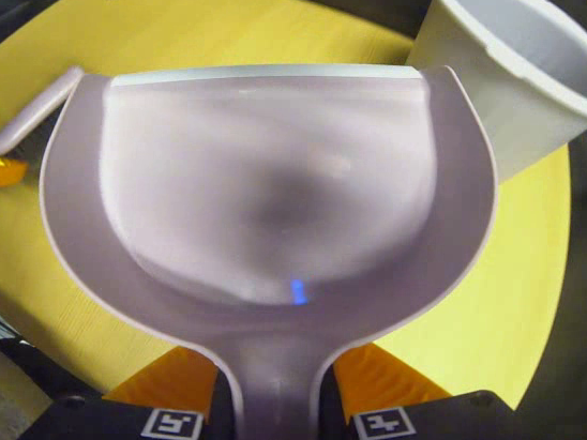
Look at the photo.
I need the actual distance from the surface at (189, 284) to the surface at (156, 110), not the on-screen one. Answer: 4.3 inches
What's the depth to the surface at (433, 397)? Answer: 3.4 inches from the camera.
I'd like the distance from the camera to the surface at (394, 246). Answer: The camera is 6.9 inches from the surface at (394, 246).
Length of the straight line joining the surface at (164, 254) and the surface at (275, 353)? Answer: My estimate is 3.4 inches.
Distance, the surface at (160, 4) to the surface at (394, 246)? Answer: About 19.5 inches apart.
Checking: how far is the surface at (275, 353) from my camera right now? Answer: Estimated at 4.5 inches.
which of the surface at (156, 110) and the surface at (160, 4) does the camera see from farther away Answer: The surface at (160, 4) is farther.
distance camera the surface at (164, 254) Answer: It's about 6.5 inches away.
